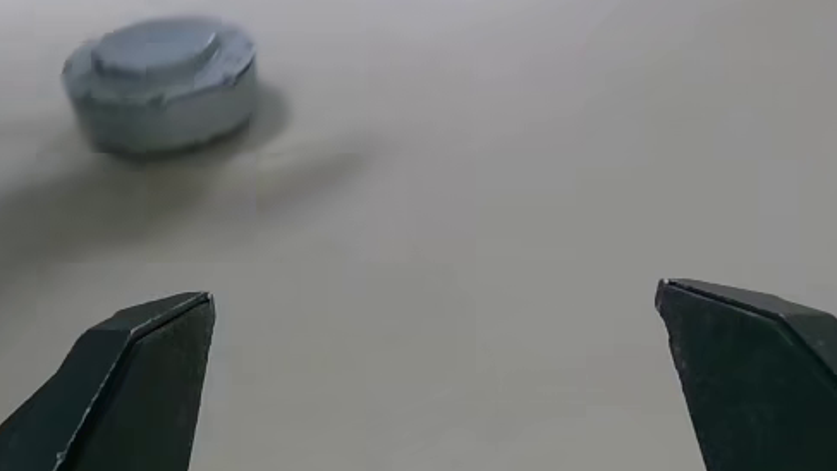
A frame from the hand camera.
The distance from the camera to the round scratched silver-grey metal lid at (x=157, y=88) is 29.1 centimetres.
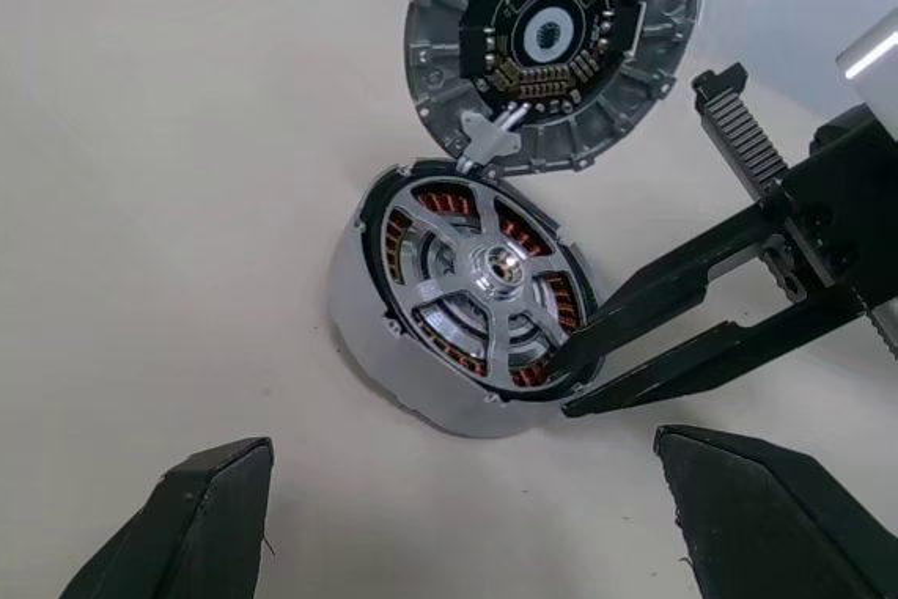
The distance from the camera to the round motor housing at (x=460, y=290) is 18.0 centimetres.
